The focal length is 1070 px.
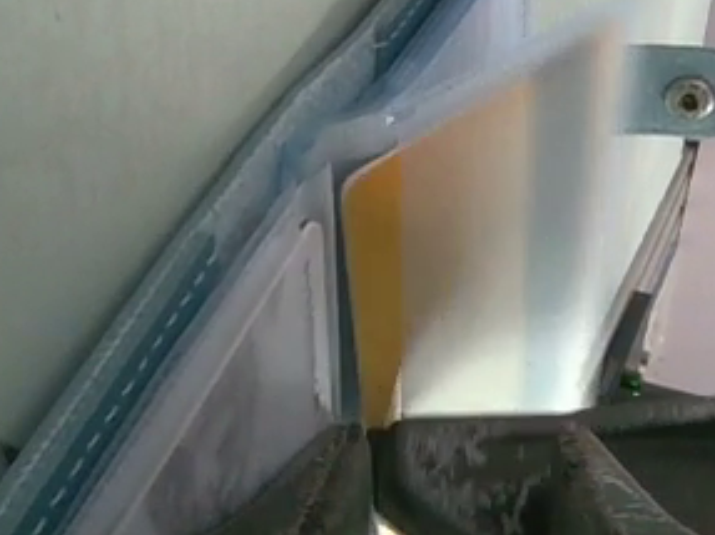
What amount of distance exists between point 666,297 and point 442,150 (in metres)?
0.662

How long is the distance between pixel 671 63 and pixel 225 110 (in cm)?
14.1

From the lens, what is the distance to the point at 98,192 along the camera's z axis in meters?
0.099

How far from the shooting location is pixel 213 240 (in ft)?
0.381

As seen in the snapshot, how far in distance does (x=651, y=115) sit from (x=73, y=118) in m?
0.167

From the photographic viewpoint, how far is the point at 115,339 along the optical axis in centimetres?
10.4

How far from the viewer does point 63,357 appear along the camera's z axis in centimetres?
9.9

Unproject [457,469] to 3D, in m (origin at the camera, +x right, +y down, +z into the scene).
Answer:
(0.015, 0.029, 0.154)

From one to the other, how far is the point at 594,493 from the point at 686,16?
44.8cm

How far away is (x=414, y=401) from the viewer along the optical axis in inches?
6.66

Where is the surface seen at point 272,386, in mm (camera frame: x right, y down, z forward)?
(-10, 14, 129)

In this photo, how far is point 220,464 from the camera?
0.121 m

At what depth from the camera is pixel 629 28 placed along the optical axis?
35.5 centimetres

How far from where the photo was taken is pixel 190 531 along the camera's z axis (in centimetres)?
11.7

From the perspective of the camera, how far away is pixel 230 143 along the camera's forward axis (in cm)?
11.9

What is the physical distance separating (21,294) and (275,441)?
4.9cm

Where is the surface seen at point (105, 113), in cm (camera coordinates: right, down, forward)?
(-2.2, -1.3, 9.7)
